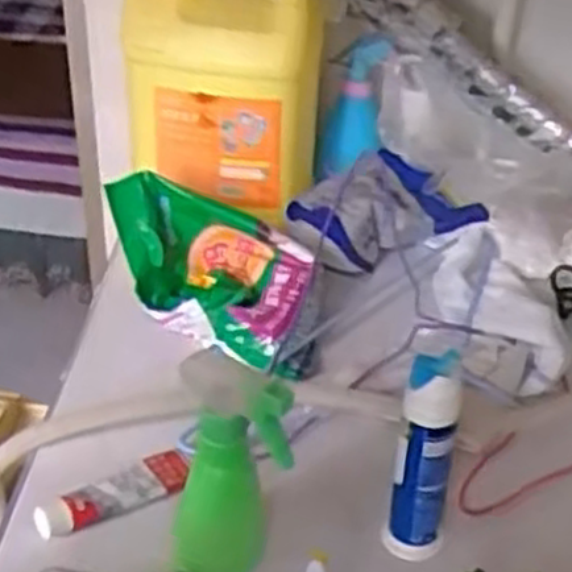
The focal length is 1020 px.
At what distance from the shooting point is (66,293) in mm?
2595

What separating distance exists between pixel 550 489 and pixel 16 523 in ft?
1.439

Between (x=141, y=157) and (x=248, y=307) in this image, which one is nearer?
(x=248, y=307)

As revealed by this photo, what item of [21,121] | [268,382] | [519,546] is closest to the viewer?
[268,382]

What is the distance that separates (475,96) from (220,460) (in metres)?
0.567

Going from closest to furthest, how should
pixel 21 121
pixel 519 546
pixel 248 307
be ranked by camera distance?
pixel 519 546
pixel 248 307
pixel 21 121

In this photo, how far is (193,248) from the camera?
99.8 centimetres

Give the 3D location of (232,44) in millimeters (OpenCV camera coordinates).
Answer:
(-51, -233, 991)

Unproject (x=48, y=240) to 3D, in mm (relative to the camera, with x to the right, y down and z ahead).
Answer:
(-594, -113, 2557)

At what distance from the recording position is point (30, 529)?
0.763m

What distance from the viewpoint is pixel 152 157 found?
1.073 m

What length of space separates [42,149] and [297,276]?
5.432 feet

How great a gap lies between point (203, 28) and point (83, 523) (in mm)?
493

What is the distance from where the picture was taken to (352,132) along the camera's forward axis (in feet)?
3.643

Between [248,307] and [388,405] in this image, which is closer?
[388,405]

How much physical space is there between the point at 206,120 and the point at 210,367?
43.2 centimetres

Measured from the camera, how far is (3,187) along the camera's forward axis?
8.282ft

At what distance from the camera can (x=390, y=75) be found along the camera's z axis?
107.1 centimetres

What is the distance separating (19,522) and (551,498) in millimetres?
438

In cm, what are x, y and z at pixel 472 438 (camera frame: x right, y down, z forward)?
(15.1, 12.4, 81.8)

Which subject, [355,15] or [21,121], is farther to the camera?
[21,121]

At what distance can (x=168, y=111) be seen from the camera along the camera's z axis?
1.027 m

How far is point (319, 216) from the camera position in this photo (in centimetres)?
104.5
